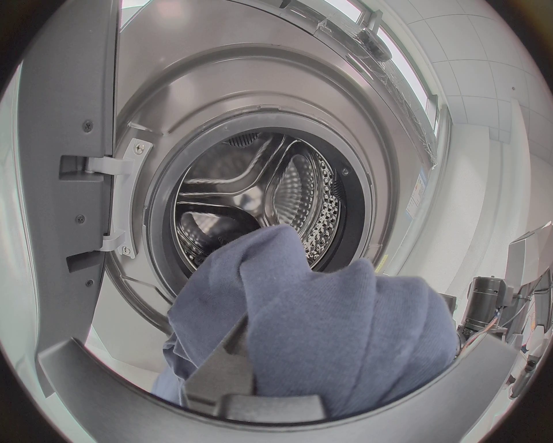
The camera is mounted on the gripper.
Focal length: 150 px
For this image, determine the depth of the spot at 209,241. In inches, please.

17.9 in

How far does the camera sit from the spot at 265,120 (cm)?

12.6 cm

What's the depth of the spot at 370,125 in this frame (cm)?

16.2 cm

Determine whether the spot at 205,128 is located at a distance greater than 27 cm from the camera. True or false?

false

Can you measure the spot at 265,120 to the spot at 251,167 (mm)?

289 mm

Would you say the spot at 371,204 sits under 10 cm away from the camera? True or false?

false

